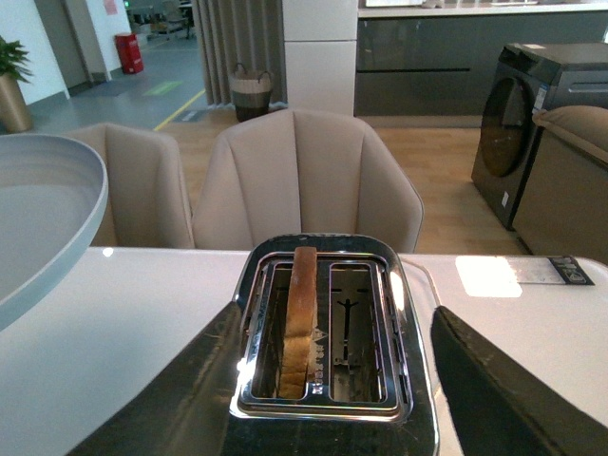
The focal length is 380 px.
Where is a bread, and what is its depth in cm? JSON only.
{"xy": [300, 318], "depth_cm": 26.6}
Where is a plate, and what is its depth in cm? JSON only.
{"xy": [39, 218], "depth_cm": 25.1}
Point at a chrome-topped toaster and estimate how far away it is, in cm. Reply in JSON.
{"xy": [328, 404], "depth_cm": 24.1}
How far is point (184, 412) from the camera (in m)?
0.06
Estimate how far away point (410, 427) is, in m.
0.23
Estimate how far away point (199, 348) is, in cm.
8.0
